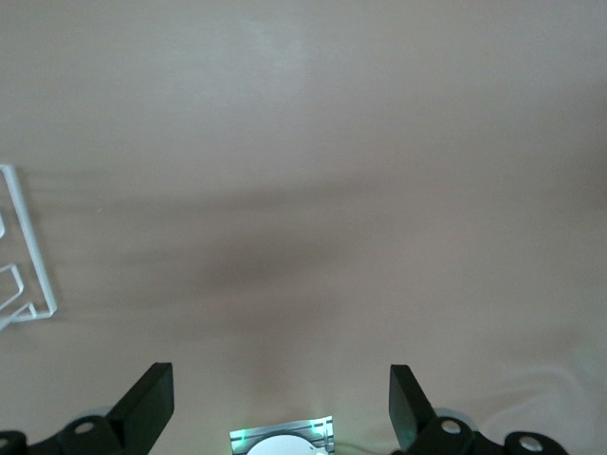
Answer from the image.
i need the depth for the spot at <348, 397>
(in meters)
0.697
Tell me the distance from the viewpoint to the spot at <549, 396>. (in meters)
0.774
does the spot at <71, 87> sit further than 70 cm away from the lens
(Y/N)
N
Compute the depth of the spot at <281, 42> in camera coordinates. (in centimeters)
49.5
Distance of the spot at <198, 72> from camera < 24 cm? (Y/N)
N
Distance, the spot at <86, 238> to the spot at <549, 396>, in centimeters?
93.7
